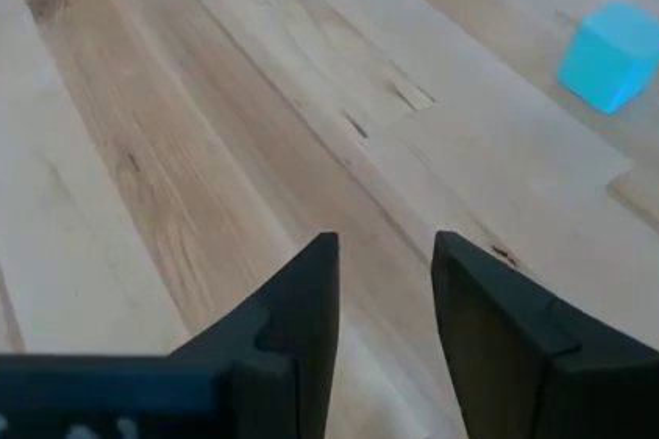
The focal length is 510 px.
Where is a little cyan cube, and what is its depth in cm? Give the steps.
Location: (622, 41)
Opposite edges: (585, 100), (641, 10)
Size in pixels = sqrt((641 - 585)^2 + (100 - 10)^2) = 106 px
Physical size: about 4.2 cm
Depth = focal length * physical size / size in pixels = 510 * 4.2 / 106 = 20.2 cm
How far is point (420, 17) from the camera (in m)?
0.256
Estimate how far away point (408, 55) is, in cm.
23.8
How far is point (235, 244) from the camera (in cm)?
17.5
